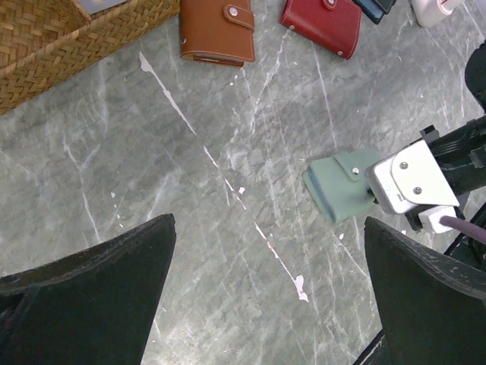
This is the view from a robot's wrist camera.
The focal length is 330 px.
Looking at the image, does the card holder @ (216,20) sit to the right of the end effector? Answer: no
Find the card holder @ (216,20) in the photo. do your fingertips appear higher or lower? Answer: lower
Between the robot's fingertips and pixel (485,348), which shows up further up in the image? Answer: the robot's fingertips
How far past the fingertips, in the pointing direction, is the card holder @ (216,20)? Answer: roughly 28.0 cm
